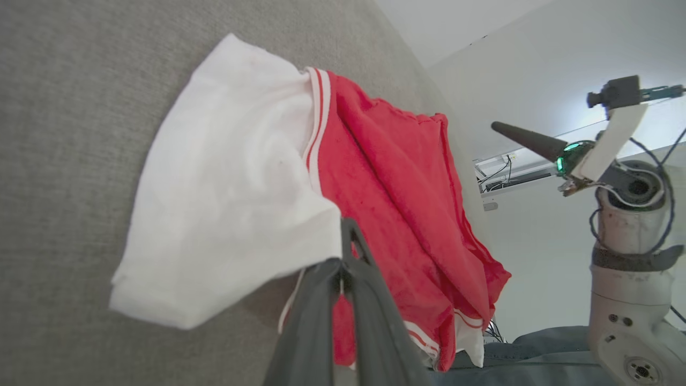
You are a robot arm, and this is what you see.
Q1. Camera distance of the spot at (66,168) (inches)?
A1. 3.4 inches

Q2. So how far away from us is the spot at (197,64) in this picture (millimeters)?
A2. 128 millimeters

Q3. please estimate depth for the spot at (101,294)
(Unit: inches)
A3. 3.5 inches

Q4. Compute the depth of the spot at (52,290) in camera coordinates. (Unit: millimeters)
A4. 81 millimeters

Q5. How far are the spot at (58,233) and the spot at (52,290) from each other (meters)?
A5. 0.019 meters

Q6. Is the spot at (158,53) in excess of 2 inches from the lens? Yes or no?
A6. yes

